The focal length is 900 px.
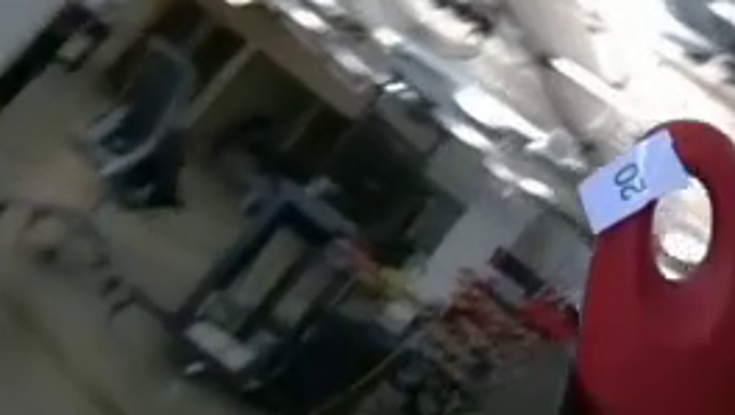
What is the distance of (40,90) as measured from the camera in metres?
5.354

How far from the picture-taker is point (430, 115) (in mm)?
5351

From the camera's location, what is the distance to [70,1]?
525.9 centimetres

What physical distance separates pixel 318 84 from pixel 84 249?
1.503 m

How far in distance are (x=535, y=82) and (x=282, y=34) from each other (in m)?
1.473

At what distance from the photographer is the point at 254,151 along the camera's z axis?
207.00 inches

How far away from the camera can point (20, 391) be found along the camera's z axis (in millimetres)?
3074

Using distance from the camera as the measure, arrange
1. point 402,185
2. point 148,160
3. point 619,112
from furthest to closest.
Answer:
point 619,112 > point 402,185 > point 148,160

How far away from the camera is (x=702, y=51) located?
401.9 centimetres

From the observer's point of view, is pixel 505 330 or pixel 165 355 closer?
pixel 165 355

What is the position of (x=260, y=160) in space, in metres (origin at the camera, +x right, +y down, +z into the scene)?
(-0.552, -0.259, 5.249)

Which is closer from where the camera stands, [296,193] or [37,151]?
[296,193]

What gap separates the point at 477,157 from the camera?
5.291 meters

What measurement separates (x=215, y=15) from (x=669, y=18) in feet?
8.743

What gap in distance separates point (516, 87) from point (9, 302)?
114.73 inches

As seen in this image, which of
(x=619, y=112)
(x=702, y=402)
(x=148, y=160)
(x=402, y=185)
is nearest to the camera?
(x=702, y=402)

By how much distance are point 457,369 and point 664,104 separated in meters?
1.877

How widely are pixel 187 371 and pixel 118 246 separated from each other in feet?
3.183

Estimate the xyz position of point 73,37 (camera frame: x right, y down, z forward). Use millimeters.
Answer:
(-1520, -910, 5362)

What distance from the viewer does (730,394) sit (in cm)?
8.6

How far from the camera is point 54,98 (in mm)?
5367

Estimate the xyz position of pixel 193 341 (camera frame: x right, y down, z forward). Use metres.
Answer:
(-0.747, 0.604, 4.333)
